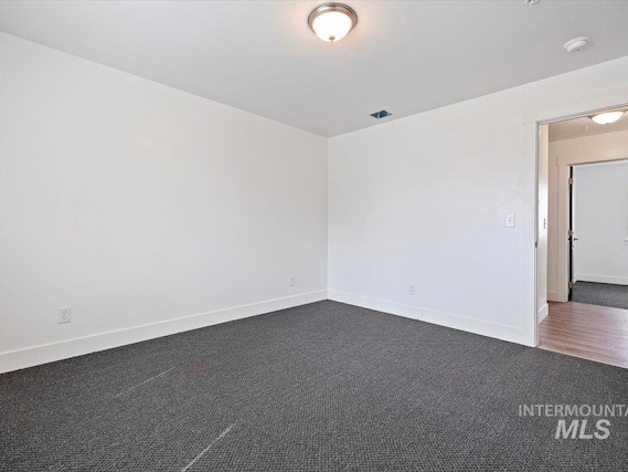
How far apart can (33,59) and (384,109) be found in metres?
3.30

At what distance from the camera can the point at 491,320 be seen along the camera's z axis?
134 inches

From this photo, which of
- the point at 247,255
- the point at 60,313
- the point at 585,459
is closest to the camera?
the point at 585,459

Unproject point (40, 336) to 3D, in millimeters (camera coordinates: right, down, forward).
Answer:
(-2164, 794, 2496)

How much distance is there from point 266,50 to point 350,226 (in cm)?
271

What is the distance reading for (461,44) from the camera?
2.50 metres

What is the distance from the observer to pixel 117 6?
2.02 metres

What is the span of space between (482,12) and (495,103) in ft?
4.73

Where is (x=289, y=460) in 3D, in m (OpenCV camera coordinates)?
(-0.12, 1.05, 1.53)

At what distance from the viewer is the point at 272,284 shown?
4.26 m

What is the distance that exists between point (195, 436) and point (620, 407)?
8.27ft

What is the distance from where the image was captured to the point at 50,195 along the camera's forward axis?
8.34 ft

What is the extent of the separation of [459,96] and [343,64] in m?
1.44

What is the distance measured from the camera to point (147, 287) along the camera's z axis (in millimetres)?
3099

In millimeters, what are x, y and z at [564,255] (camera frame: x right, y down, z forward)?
(3711, 296, 5014)

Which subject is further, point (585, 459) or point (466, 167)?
point (466, 167)

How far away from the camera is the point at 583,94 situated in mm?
2860

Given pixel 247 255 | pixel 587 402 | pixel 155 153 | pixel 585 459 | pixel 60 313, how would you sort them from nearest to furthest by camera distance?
pixel 585 459, pixel 587 402, pixel 60 313, pixel 155 153, pixel 247 255

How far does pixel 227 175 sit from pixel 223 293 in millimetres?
1363

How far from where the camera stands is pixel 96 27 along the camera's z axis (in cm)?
225

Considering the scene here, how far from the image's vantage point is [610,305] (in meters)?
4.83

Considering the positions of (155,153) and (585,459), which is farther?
(155,153)

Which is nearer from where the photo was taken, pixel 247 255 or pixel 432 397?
pixel 432 397
